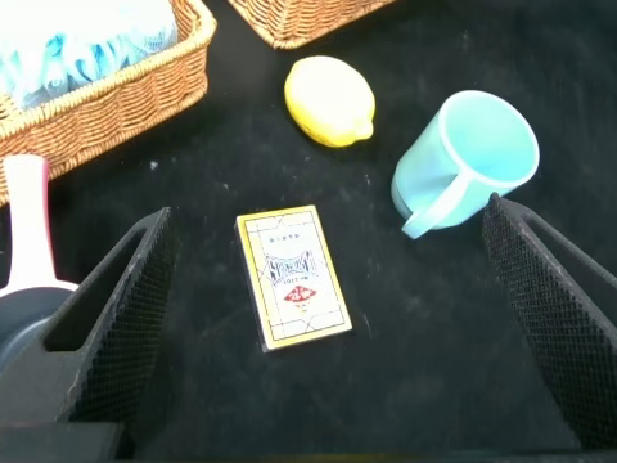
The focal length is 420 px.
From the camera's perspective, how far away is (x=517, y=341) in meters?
0.336

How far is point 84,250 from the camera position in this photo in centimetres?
28.0

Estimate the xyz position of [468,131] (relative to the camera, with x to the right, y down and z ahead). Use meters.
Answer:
(0.125, -0.078, 0.328)

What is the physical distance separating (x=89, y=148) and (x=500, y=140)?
0.306 meters

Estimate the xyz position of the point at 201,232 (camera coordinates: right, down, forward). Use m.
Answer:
(-0.080, 0.000, 0.307)

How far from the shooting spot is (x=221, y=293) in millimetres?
292

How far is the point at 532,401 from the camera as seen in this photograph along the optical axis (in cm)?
31.7

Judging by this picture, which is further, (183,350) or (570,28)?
(570,28)

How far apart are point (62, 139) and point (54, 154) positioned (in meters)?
0.015

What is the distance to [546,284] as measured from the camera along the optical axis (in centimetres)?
9.2

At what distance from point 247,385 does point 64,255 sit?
0.495 feet

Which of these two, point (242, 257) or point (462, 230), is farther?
point (462, 230)

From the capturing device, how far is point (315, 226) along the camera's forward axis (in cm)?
31.4

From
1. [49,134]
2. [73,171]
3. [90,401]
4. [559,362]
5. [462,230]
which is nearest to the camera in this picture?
[90,401]

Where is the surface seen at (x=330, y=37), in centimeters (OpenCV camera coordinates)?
(2.3, -20.1, 43.0)

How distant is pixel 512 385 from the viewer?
31.9 cm

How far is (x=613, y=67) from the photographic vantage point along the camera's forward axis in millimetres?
533

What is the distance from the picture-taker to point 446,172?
0.937 ft

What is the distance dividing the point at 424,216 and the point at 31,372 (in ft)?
0.874

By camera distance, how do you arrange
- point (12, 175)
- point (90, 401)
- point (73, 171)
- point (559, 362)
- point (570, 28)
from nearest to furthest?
1. point (90, 401)
2. point (559, 362)
3. point (12, 175)
4. point (73, 171)
5. point (570, 28)

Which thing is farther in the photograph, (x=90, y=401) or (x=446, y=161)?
(x=446, y=161)

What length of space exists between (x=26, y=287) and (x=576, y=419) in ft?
0.787

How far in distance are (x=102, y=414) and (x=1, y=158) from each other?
24.0 centimetres
